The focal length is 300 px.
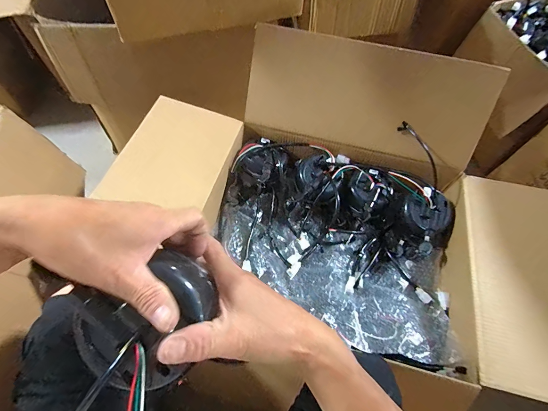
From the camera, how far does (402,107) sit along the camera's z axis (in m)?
0.662

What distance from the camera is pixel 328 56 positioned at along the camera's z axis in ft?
1.973

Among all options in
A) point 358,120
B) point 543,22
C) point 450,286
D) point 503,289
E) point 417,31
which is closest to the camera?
point 503,289

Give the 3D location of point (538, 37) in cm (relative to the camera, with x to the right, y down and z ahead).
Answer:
(89.3, -56.6, 100.9)

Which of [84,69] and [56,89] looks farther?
[56,89]

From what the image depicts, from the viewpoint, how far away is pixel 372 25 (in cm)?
115.1

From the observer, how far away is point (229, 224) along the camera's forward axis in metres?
0.688

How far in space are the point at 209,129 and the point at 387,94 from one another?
0.400 metres

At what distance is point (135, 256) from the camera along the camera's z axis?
0.226 m

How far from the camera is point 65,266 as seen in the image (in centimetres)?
20.9

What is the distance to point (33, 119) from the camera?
1.211 m

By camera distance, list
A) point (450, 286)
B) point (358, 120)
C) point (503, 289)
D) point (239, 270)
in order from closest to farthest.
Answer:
point (239, 270) → point (503, 289) → point (450, 286) → point (358, 120)

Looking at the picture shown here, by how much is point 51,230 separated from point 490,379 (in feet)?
1.977

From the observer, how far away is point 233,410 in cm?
48.2

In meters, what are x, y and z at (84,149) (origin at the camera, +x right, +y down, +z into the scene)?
(-0.739, -0.219, 1.161)

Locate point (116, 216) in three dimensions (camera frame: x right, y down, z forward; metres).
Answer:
(-0.120, 0.008, 0.228)

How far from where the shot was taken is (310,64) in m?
0.616

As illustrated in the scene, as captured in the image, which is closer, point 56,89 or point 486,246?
point 486,246

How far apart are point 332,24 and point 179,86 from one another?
2.202ft

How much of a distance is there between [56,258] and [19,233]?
0.028 meters

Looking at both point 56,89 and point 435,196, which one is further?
point 56,89

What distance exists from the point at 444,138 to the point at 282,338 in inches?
24.12

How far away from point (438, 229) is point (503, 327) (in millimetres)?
208
